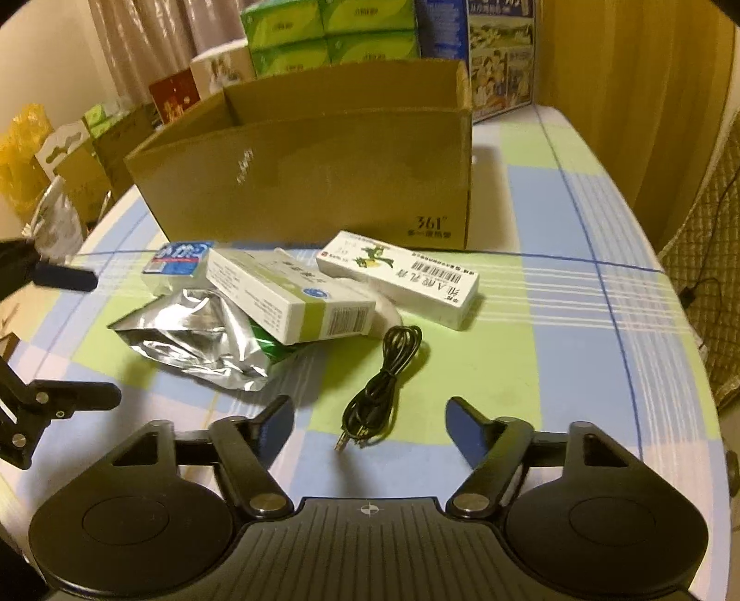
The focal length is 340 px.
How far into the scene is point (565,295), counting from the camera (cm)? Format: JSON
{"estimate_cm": 24.5}
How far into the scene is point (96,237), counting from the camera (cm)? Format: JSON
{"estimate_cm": 42.5}
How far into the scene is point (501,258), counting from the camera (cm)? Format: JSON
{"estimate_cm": 27.8}
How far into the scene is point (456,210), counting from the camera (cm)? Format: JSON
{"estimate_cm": 25.4}
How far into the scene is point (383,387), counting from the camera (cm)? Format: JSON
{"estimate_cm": 20.6}
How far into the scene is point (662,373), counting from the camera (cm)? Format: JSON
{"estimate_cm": 18.8}
